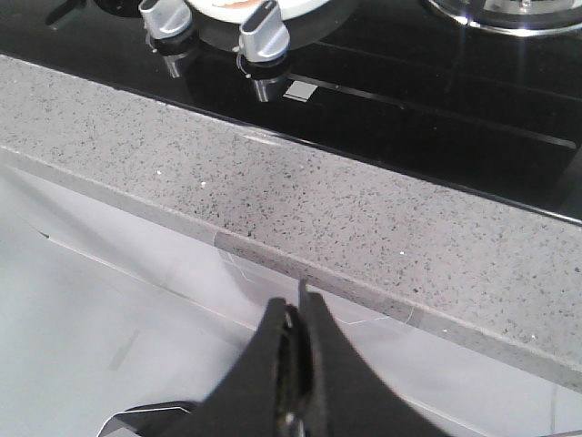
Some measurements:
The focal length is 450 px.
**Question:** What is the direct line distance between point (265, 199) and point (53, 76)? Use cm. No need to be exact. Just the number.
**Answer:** 24

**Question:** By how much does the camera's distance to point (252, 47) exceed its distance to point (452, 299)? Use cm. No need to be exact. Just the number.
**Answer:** 8

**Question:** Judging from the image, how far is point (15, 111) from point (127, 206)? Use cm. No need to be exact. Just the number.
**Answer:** 15

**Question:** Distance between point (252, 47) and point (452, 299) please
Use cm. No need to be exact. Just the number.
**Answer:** 23

